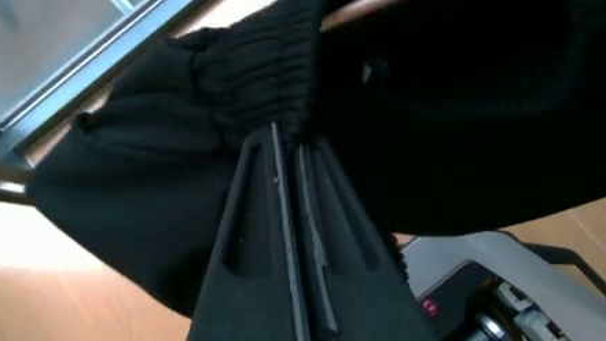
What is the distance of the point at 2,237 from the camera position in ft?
4.198

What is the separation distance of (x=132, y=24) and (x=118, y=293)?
2.660 ft

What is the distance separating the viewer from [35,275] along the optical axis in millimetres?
1256

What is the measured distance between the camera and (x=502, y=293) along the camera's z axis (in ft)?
3.498

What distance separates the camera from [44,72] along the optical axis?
1243 millimetres

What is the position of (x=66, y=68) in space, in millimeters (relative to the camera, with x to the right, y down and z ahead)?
(-722, -314, 1293)

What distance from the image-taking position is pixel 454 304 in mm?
1066

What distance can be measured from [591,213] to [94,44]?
147.6cm

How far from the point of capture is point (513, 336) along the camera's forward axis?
104.2 centimetres

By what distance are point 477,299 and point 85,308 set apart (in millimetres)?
1037

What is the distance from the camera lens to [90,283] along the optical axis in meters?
1.245

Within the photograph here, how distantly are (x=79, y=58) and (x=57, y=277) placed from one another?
663 millimetres

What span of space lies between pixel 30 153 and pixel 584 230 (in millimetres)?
1590

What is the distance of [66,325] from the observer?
1230mm

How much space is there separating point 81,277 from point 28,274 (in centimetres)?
17.6

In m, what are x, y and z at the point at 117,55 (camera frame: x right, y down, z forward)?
(-0.563, -0.349, 1.302)

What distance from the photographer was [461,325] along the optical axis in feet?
3.485

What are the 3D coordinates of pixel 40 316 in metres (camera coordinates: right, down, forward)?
(-0.767, 0.431, 1.238)
